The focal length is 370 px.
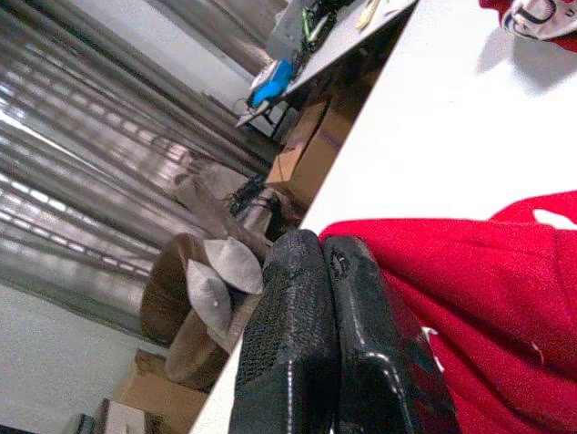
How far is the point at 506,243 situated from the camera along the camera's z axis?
0.080 metres

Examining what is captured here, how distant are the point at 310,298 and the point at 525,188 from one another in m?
0.384

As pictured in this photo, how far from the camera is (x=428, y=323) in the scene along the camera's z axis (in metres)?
0.094

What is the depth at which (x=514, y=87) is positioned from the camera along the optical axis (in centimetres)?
44.4

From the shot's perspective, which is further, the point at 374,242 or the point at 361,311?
the point at 374,242

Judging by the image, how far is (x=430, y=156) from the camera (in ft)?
1.697

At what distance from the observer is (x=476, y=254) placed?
81 millimetres

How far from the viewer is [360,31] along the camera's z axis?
108.6 centimetres

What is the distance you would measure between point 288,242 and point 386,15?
3.484 feet

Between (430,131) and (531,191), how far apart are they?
0.215 meters

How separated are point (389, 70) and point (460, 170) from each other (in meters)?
0.424

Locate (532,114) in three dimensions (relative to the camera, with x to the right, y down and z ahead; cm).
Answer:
(27.2, -11.4, 40.1)

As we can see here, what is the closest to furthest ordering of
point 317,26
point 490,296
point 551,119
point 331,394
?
point 331,394 < point 490,296 < point 551,119 < point 317,26

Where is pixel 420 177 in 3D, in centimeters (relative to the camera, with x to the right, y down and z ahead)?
(18.6, -5.6, 51.6)

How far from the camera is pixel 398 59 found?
77.7cm

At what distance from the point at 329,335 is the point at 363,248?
0.025m

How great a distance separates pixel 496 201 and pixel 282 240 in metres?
0.373

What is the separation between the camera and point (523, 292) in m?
0.074

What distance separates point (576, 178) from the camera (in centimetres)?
32.9

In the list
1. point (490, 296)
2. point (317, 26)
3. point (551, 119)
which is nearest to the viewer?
point (490, 296)

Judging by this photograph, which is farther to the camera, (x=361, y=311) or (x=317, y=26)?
(x=317, y=26)

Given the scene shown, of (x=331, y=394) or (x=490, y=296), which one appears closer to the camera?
(x=331, y=394)

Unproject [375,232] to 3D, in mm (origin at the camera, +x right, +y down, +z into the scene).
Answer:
(23, 4, 96)
